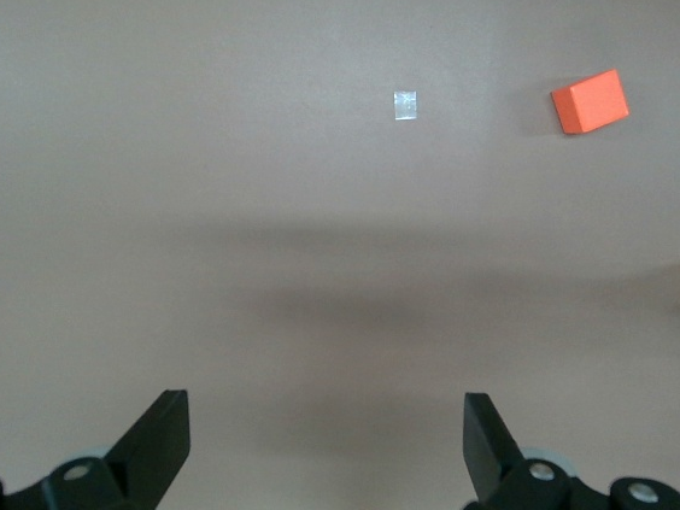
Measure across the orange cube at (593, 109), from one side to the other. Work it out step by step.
True size ≈ 5.0 cm
Edges: (583, 80), (599, 127)
Apparent size = √((599 - 583)² + (127 - 80)²) = 50 px
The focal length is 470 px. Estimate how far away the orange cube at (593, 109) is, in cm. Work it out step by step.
Distance from the camera = focal length · true size / apparent size = 470 · 5.0 / 50 = 47.0 cm
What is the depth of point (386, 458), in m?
0.597
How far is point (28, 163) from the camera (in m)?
0.531
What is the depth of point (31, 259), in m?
0.553
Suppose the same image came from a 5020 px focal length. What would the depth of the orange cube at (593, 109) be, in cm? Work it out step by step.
Distance from the camera = focal length · true size / apparent size = 5020 · 5.0 / 50 = 502.0 cm
